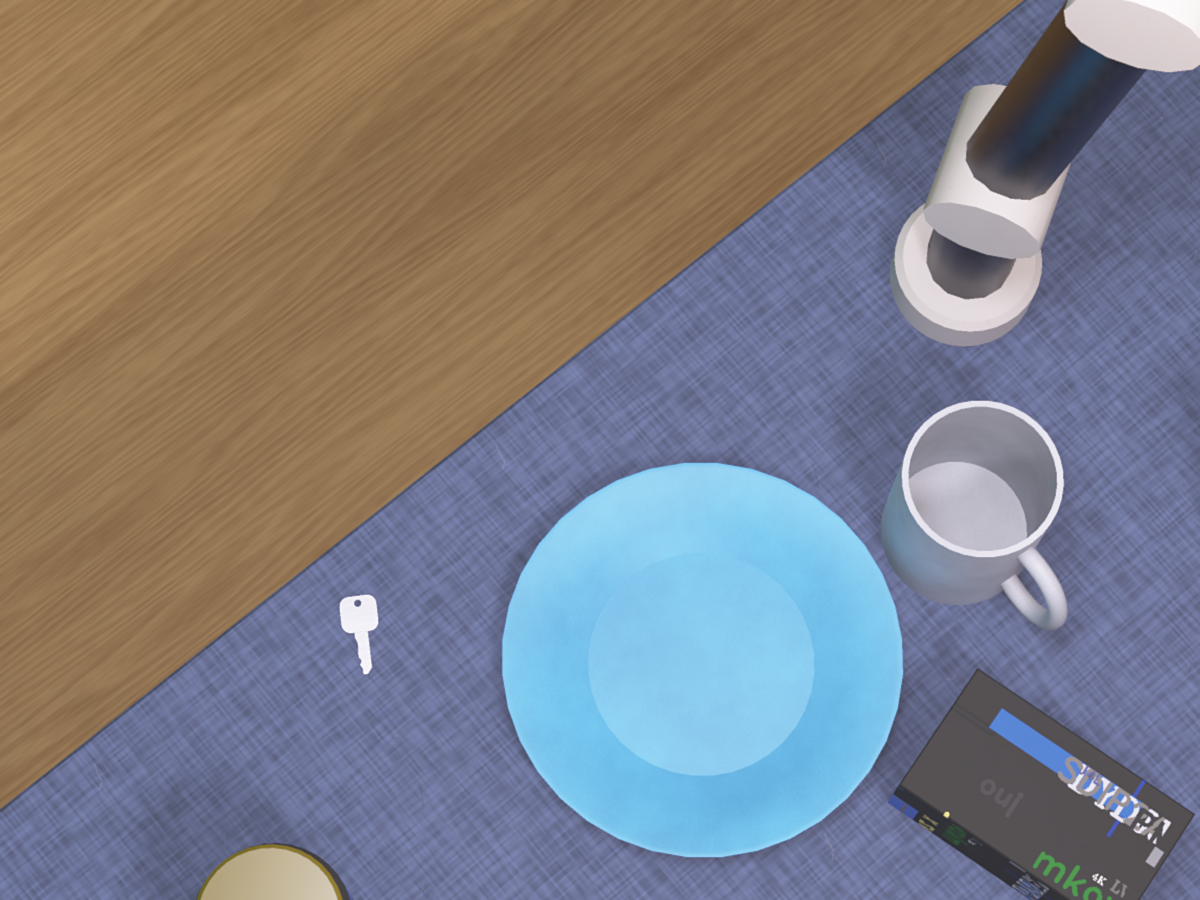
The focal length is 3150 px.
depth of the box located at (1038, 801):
1.5 metres
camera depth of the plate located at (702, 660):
1.6 metres
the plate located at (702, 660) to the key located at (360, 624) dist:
0.2 metres
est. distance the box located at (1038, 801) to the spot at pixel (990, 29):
0.4 metres
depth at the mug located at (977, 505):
1.6 metres
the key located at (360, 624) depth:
1.6 metres
